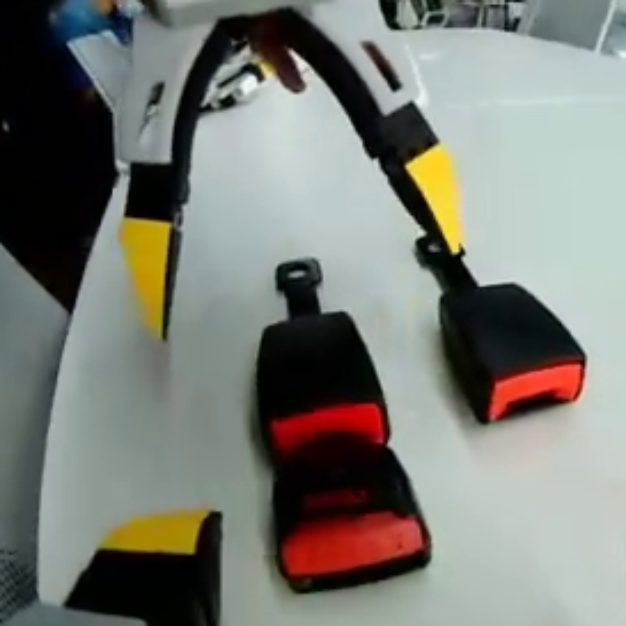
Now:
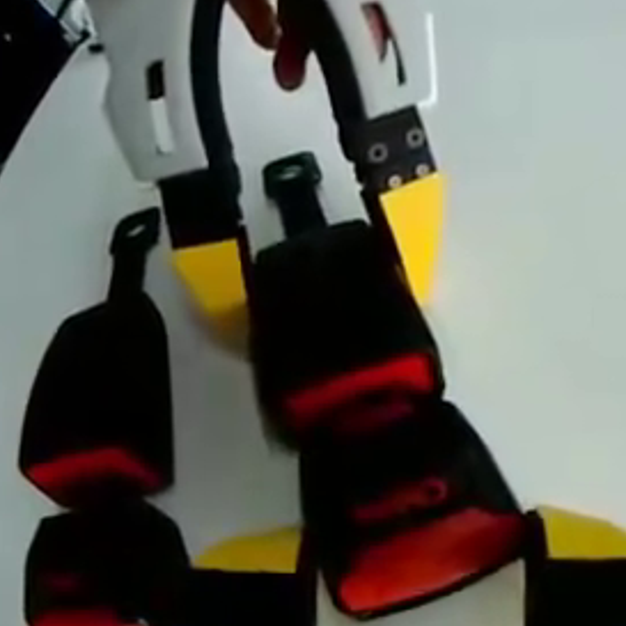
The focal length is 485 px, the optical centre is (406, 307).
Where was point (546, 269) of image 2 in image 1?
[610, 311]
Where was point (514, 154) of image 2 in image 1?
[573, 239]
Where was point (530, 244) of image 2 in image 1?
[596, 296]
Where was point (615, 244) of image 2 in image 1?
out of view
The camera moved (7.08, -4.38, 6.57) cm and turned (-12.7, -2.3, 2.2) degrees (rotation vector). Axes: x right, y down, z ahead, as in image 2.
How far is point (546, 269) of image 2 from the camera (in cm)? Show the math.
Match in image 1: (610, 311)
Lens distortion: too large to triangulate
Depth ≈ 18.3 cm
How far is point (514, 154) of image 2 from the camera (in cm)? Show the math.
Match in image 1: (573, 239)
Lens distortion: too large to triangulate
Depth ≈ 23.3 cm
